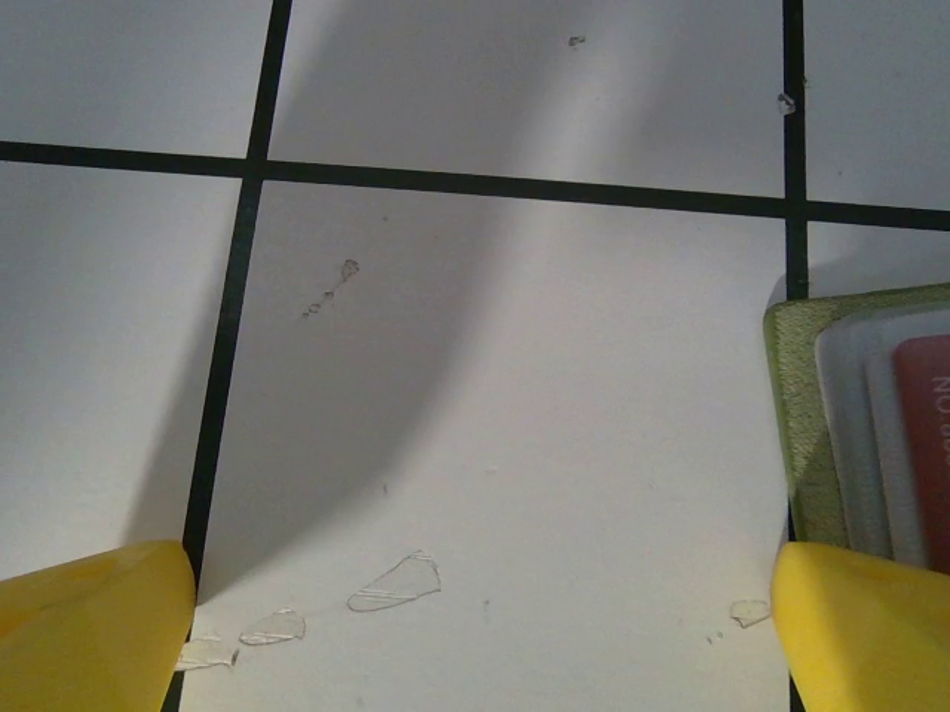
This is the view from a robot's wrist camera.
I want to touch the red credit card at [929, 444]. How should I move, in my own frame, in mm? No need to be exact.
right by 71 mm, up by 20 mm, forward by 8 mm
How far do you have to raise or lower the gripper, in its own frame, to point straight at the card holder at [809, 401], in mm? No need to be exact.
up by 22 mm
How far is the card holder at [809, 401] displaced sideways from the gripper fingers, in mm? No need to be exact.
right by 55 mm
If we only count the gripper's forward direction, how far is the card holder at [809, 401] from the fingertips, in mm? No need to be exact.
approximately 16 mm
